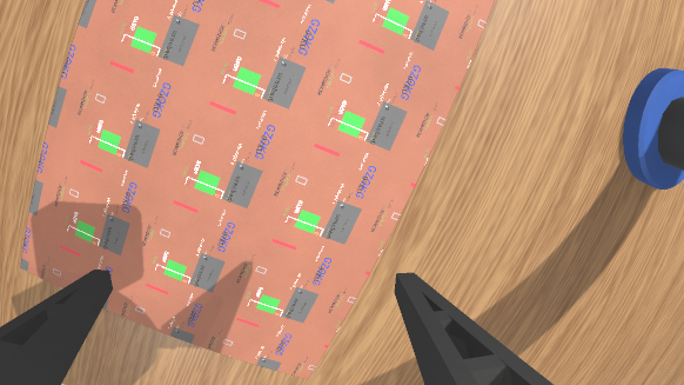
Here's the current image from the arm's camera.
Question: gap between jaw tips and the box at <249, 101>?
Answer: roughly 11.2 cm

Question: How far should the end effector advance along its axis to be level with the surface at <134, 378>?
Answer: roughly 14.5 cm

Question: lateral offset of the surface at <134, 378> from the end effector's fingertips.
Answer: left 10.6 cm

